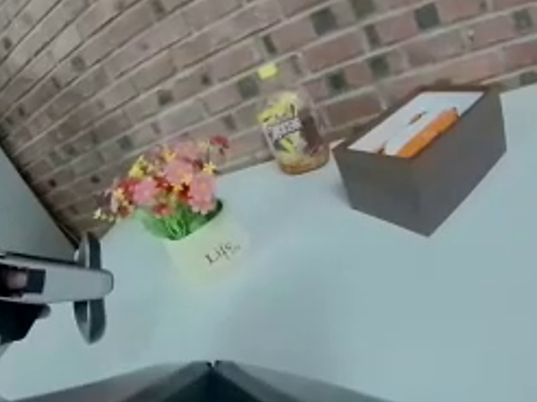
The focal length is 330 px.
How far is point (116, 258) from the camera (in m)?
0.683
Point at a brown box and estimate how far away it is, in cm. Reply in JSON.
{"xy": [413, 193], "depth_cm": 31.3}
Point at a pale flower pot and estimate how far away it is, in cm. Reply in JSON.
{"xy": [206, 254], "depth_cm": 43.9}
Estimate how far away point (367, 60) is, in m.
0.562
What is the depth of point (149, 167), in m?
0.446
